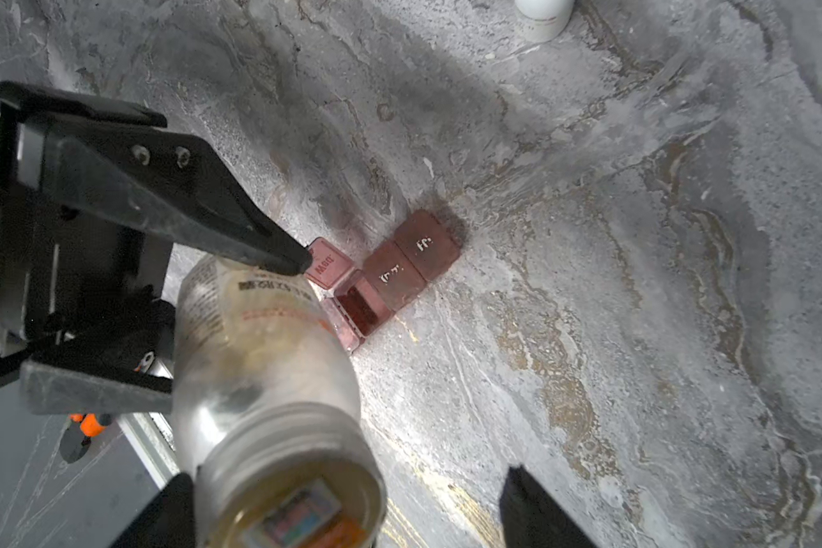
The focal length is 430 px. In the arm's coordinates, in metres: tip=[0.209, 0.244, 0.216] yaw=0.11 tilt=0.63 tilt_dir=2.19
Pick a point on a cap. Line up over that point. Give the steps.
Cap: at (296, 536)
Spot straight below the gripper: (347, 496)
Error right in the picture ≈ -0.009 m
Error up in the picture ≈ -0.004 m
Picture right, in the arm's axes = (cos(yaw), sin(yaw)) = (cos(0.11), sin(0.11)) = (0.994, 0.110)
Picture up, in the arm's axes = (-sin(yaw), cos(yaw)) = (-0.110, 0.994)
Move = error right × picture right + error up × picture up = -0.009 × (0.994, 0.110) + (-0.004) × (-0.110, 0.994) = (-0.009, -0.005) m
New position = tip + move = (0.209, 0.244) + (-0.009, -0.005) = (0.200, 0.239) m
Length of the move = √((-0.009)² + (-0.005)²) = 0.010 m
Lined up before the move (within 0.02 m)? 0.010 < 0.02, so yes
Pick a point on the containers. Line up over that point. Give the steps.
Containers: at (396, 277)
Spot straight below the gripper: (347, 496)
Error right in the picture ≈ -0.031 m, ignoring height (the point only appears right of the landing spot because of the viewpoint)
Error up in the picture ≈ 0.049 m
Picture right, in the arm's axes = (cos(yaw), sin(yaw)) = (cos(0.11), sin(0.11)) = (0.994, 0.110)
Picture up, in the arm's axes = (-sin(yaw), cos(yaw)) = (-0.110, 0.994)
Move = error right × picture right + error up × picture up = -0.031 × (0.994, 0.110) + 0.049 × (-0.110, 0.994) = (-0.036, 0.045) m
New position = tip + move = (0.209, 0.244) + (-0.036, 0.045) = (0.173, 0.289) m
Length of the move = √((-0.036)² + 0.045²) = 0.058 m
Lined up before the move (within 0.02 m)? 0.058 ≥ 0.02, so no
